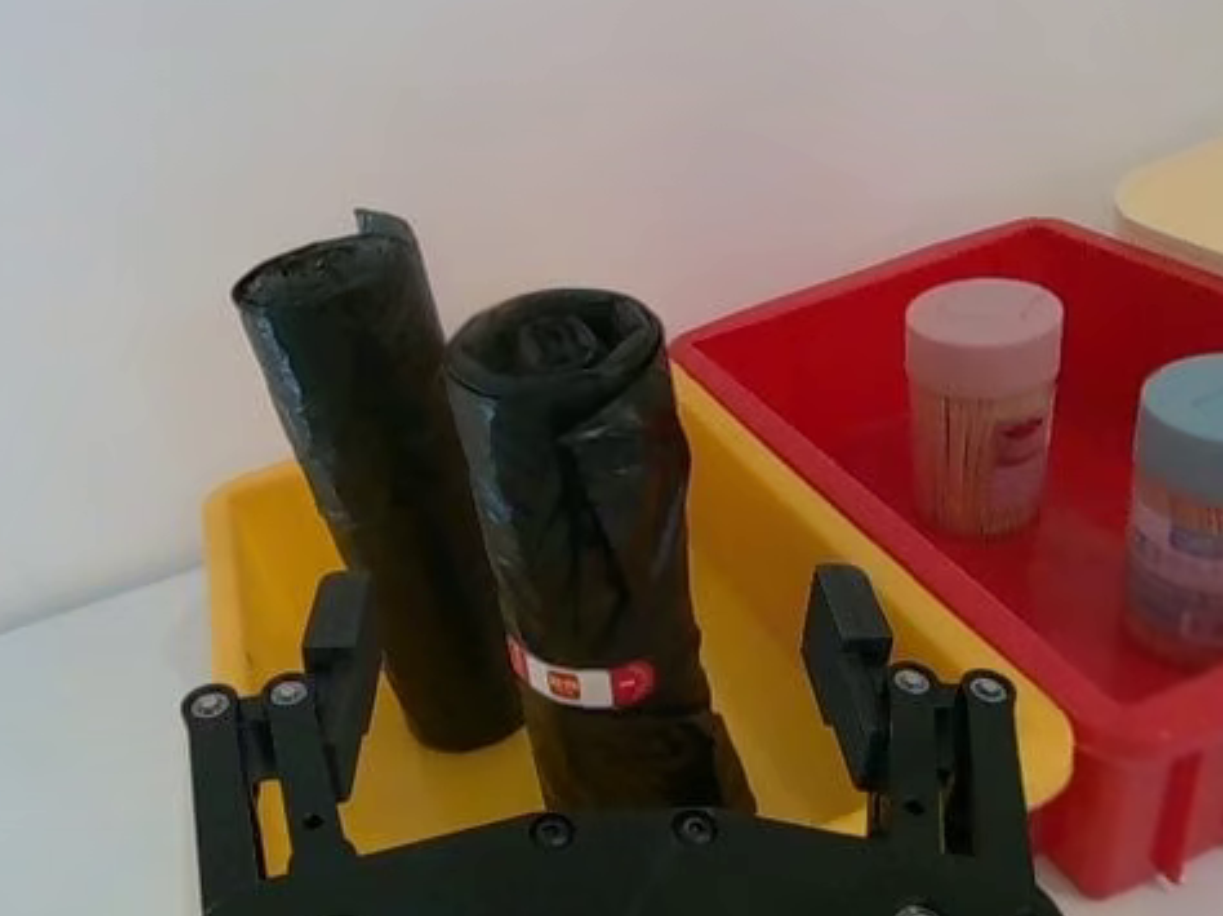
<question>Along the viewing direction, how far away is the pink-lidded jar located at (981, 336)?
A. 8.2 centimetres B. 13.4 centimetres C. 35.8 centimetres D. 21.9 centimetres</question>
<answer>C.</answer>
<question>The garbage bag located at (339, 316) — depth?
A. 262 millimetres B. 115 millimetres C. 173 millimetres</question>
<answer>A.</answer>
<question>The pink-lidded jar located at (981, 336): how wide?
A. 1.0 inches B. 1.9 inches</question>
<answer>B.</answer>
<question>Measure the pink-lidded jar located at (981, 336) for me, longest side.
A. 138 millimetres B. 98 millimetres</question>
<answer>B.</answer>
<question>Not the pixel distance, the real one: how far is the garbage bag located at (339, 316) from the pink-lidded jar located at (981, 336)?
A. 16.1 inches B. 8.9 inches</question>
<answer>B.</answer>
